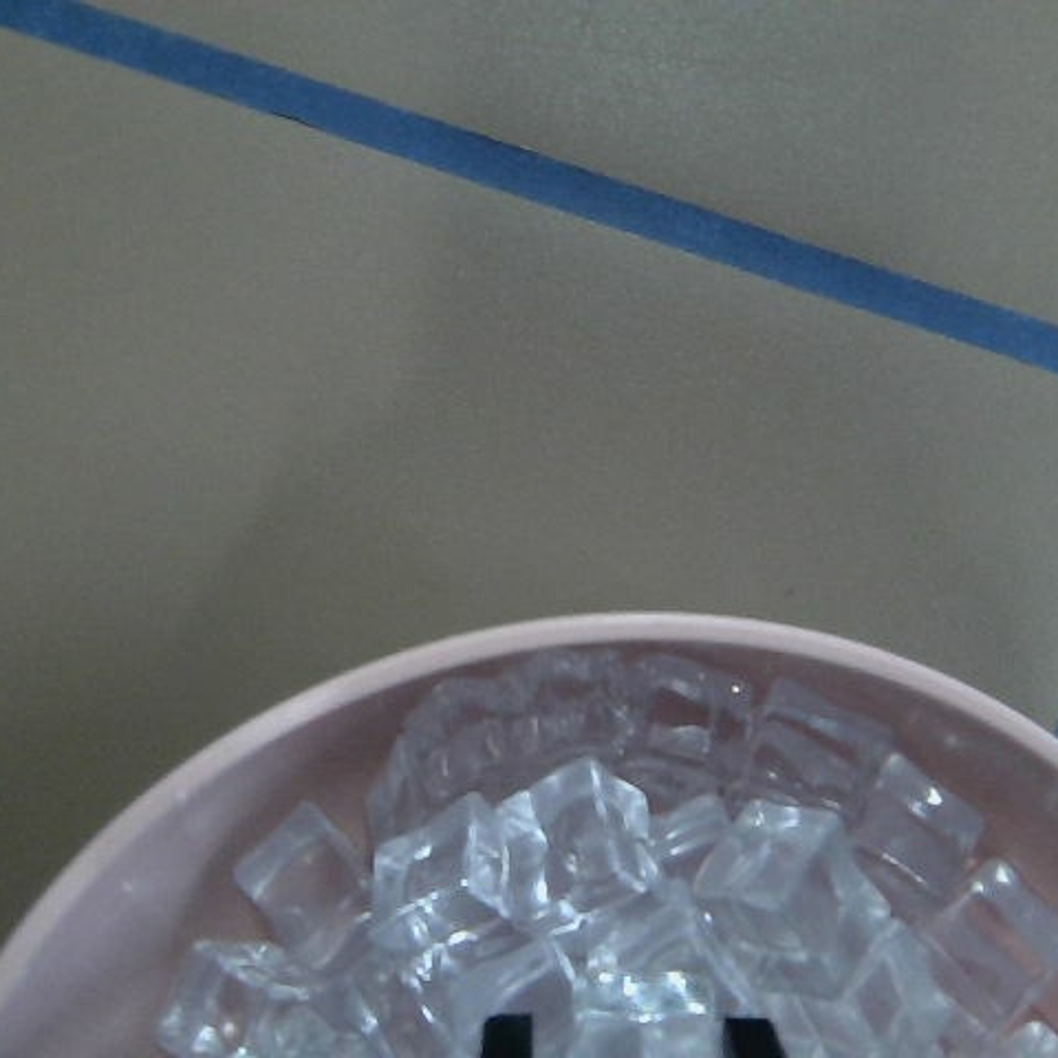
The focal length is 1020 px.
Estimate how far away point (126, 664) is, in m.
0.227
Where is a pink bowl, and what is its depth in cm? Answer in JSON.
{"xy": [80, 979], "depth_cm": 15.8}
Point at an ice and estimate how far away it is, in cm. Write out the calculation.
Location: (305, 876)
Opposite edges: (266, 839), (353, 933)
Size in the image = sqrt((353 - 266)^2 + (933 - 839)^2) = 128 px
Physical size: about 2.5 cm
Depth = focal length * physical size / size in the image = 1020 * 2.5 / 128 = 19.9 cm
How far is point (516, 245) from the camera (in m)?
0.225
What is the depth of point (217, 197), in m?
0.221
